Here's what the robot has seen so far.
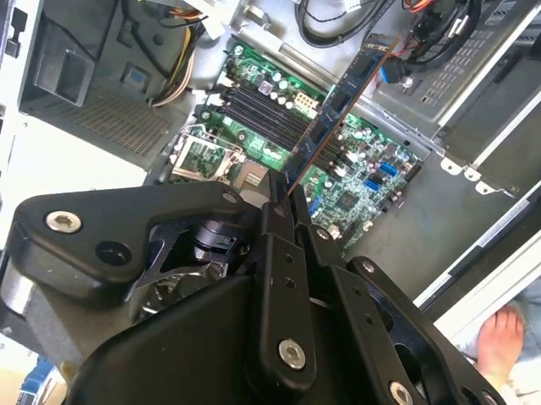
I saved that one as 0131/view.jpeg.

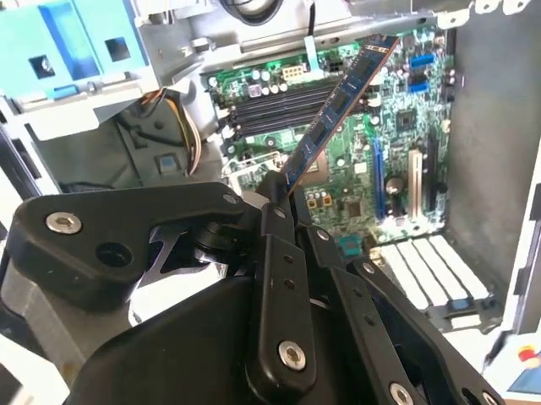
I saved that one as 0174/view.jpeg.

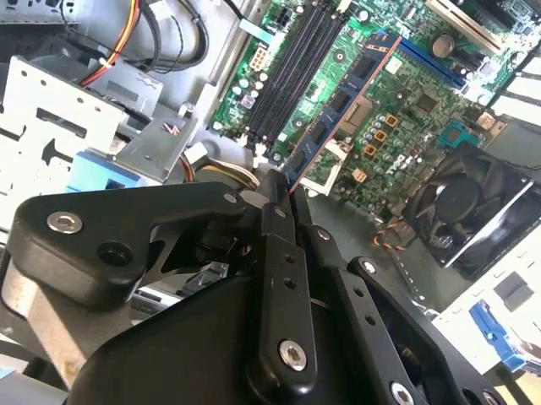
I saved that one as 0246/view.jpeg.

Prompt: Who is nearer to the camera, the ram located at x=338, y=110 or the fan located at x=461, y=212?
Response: The ram

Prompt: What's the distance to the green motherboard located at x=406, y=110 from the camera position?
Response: 0.347 meters

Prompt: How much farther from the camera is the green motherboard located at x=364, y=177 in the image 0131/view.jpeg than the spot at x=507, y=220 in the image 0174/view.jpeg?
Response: 0.088 meters

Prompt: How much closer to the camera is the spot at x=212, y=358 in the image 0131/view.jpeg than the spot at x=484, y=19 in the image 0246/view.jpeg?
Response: 0.239 meters

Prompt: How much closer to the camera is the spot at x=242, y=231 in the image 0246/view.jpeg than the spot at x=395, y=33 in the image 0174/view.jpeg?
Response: 0.215 meters

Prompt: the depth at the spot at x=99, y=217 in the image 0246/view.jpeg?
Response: 0.074 meters

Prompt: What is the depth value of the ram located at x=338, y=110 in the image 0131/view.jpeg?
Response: 0.140 meters

